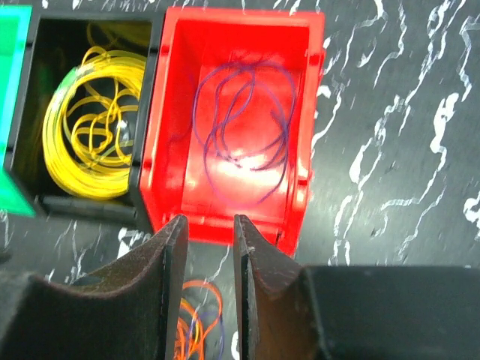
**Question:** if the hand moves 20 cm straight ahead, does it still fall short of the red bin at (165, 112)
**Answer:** no

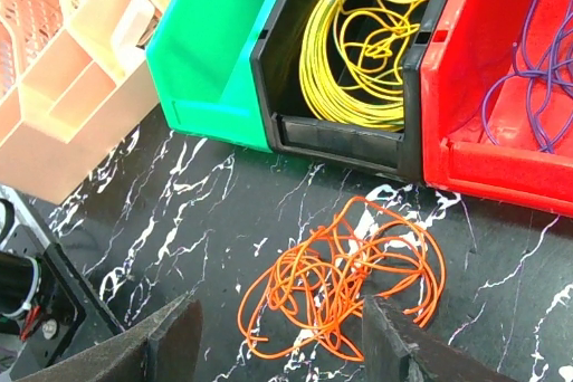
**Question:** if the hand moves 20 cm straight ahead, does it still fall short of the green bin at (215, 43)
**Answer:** yes

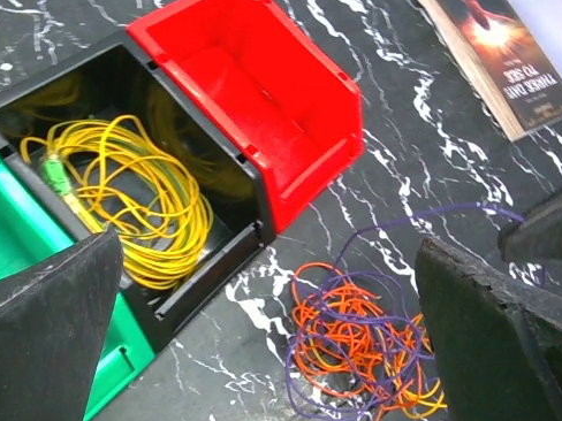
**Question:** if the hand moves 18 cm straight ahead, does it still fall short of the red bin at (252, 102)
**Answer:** yes

